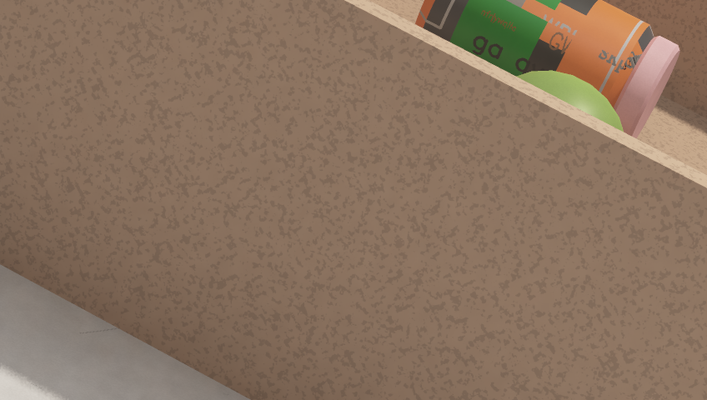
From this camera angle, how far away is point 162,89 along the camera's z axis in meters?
1.279

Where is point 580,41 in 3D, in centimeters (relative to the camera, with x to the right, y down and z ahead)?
(11.9, -8.3, 168.5)

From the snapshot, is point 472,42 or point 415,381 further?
point 472,42

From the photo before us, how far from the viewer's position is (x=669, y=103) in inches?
71.95

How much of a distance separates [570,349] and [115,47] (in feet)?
0.707

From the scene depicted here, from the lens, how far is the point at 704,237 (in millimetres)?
1230

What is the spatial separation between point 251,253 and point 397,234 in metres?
0.062

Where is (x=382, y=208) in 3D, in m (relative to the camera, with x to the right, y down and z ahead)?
(0.011, 0.003, 1.265)

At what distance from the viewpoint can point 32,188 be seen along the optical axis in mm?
1307

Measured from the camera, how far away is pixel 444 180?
1.254 metres

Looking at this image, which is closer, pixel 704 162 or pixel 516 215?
pixel 516 215

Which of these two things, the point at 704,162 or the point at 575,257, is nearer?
the point at 575,257

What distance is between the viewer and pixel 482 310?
126.5cm

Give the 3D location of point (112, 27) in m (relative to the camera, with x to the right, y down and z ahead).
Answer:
(-0.095, -0.068, 1.277)

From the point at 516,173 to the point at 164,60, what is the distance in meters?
0.148

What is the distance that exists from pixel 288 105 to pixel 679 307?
0.171 m

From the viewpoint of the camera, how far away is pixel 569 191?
1240mm

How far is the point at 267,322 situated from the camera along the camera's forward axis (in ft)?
4.243

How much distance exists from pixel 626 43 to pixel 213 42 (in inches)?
18.28

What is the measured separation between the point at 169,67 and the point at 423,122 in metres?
0.105

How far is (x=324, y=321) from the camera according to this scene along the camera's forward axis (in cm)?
128.6
